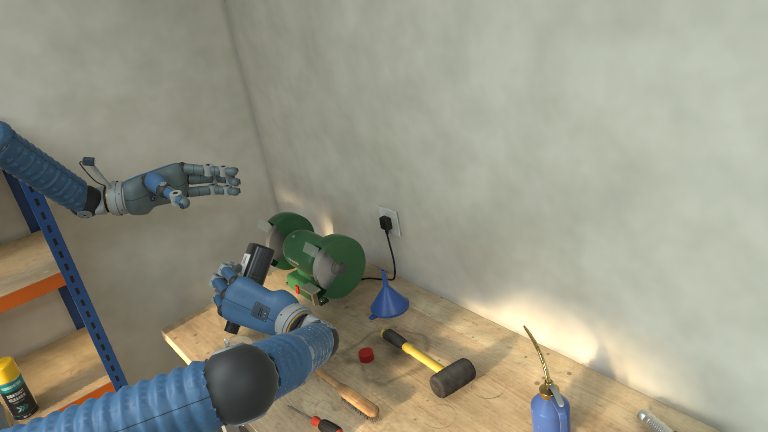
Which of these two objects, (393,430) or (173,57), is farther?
(173,57)

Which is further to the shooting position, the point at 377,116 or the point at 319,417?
the point at 377,116

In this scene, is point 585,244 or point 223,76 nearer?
point 585,244

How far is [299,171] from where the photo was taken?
2.150m

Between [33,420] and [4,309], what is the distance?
0.878 metres

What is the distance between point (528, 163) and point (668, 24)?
416 millimetres

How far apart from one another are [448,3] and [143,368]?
1.726m

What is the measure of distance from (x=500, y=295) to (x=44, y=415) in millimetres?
1286

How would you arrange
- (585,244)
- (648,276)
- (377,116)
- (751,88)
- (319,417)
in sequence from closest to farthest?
(751,88)
(648,276)
(585,244)
(319,417)
(377,116)

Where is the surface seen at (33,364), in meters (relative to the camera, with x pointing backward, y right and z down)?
(-1.877, -1.103, 0.467)

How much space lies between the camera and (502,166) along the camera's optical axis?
1.354m

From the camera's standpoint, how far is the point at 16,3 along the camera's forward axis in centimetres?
170.5

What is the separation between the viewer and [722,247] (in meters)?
1.024

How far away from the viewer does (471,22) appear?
125.8 cm

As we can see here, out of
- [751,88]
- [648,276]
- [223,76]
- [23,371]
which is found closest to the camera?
[751,88]

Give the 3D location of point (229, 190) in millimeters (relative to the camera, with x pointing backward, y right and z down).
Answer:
(-1591, -412, -68)

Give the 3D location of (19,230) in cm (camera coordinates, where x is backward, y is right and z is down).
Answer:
(-184.7, -112.9, 4.5)

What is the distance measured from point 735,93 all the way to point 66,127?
1.803 metres

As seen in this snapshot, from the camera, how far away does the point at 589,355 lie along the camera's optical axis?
1.377 metres

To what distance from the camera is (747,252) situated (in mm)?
994

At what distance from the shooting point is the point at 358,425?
1.342 meters

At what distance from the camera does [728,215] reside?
99.4 centimetres

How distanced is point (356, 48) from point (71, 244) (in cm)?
114.9
